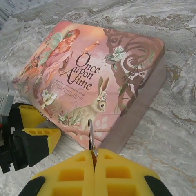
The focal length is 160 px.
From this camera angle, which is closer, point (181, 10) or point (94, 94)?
point (94, 94)

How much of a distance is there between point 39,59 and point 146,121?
235mm

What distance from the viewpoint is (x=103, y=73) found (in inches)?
9.19

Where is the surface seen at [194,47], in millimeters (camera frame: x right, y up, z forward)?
(170, 90, 286)

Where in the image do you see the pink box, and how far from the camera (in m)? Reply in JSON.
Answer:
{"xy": [96, 78], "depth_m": 0.236}

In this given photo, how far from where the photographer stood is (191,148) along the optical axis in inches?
8.78

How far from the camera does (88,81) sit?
0.239m

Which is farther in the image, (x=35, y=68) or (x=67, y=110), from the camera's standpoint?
(x=35, y=68)

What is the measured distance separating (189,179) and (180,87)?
0.137 meters

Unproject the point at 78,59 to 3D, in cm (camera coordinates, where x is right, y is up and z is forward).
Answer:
(-3.3, 6.6, 27.0)

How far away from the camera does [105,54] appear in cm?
24.8

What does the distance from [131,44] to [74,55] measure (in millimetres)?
101

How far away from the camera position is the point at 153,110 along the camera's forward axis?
267 mm

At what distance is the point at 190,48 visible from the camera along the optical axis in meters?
0.288

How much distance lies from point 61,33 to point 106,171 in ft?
1.018

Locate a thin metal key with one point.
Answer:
(90, 135)

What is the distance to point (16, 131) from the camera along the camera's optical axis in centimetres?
23.2

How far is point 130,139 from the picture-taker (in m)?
0.262

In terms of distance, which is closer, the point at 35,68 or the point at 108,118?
the point at 108,118
